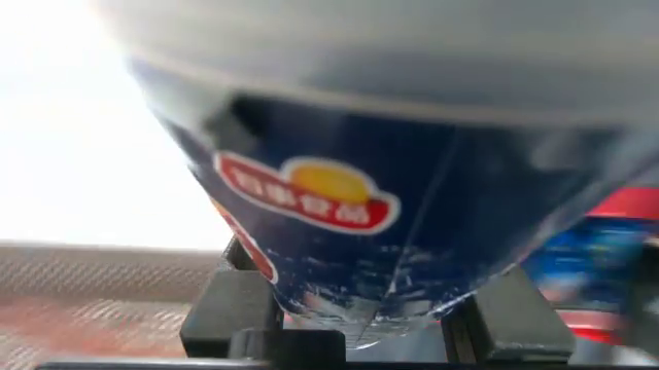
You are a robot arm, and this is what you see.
| estimated depth of the point at 138,267 | 34.3 centimeters |
| the point at 20,290 z distance from camera | 33.3 centimeters |
| estimated depth of the point at 30,308 | 33.7 centimeters |
| the point at 138,267 to the point at 148,336 dist | 7.8 centimeters |
| camera range to the point at 50,272 | 33.6 centimeters |
| the point at 148,336 camera distance | 35.5 centimeters |
| camera depth of the point at 166,285 | 35.0 centimeters |
